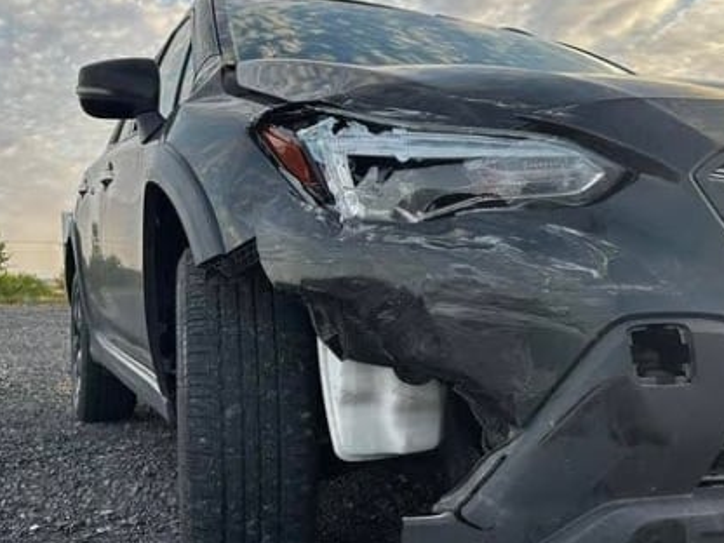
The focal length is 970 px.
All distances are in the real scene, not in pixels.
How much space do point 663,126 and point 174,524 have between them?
1893 mm

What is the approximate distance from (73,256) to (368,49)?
251cm

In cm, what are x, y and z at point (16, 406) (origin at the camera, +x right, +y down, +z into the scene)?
(-172, 68, 505)

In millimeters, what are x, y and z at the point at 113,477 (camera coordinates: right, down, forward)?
(-852, 716, 3424)

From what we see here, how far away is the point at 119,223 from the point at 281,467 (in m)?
1.62

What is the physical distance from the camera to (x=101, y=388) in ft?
14.3

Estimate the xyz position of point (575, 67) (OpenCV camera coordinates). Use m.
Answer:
(0.67, -0.64, 3.04)

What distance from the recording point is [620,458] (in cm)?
147

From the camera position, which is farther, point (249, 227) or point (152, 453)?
point (152, 453)

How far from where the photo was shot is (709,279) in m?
1.49

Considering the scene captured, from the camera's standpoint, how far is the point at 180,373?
203 centimetres

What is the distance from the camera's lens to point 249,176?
6.13 feet

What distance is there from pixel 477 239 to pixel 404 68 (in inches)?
19.4

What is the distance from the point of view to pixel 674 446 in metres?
1.46

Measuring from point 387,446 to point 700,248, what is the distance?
0.64 metres

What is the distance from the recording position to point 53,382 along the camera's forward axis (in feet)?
19.9

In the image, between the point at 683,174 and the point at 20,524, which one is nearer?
the point at 683,174

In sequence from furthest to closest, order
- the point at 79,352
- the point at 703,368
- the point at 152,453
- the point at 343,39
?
the point at 79,352 → the point at 152,453 → the point at 343,39 → the point at 703,368

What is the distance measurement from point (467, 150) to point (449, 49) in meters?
1.37

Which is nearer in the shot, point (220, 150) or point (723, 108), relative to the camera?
point (723, 108)

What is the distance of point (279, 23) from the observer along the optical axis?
9.45 feet

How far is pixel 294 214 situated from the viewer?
170 cm

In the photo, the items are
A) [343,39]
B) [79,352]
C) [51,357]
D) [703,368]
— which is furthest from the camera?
[51,357]
